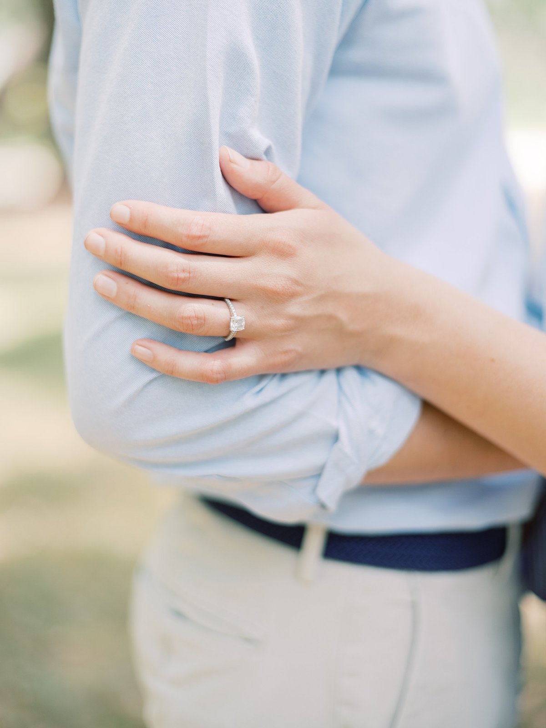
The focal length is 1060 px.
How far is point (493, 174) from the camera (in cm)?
75.7
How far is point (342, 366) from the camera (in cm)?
68.3
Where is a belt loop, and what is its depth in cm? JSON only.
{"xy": [311, 551], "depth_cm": 73.4}
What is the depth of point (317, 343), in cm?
65.3
